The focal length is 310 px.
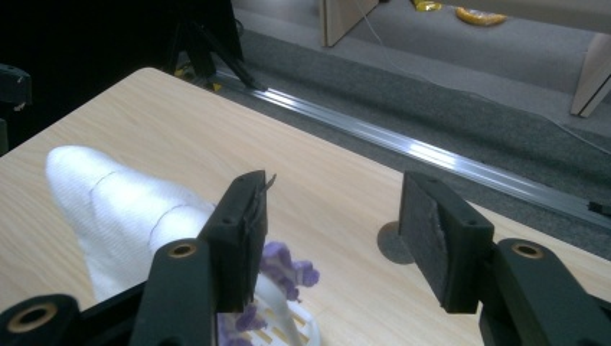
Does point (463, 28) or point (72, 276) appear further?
point (463, 28)

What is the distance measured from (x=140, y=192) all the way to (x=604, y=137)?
161.1 centimetres

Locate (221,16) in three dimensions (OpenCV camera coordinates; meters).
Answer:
(-0.364, -0.680, 1.357)

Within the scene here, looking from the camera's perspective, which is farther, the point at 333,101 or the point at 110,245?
the point at 333,101

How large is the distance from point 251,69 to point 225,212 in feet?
5.553

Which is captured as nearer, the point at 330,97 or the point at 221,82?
the point at 330,97

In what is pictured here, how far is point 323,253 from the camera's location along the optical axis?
33.0 centimetres

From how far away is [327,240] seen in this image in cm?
33.9

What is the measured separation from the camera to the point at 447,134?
126.6 cm

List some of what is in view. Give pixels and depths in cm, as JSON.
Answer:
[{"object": "cloth", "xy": [123, 209], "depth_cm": 14.0}]

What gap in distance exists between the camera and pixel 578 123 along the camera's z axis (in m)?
1.244

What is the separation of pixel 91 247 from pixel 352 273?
22.5 cm

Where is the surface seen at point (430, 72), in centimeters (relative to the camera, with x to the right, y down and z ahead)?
(61.1, -48.8, 152.3)

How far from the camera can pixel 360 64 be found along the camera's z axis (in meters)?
1.608

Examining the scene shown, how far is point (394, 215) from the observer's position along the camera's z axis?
351 millimetres

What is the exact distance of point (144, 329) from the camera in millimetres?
48

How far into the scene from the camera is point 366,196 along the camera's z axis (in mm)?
369

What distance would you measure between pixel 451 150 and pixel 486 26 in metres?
1.008
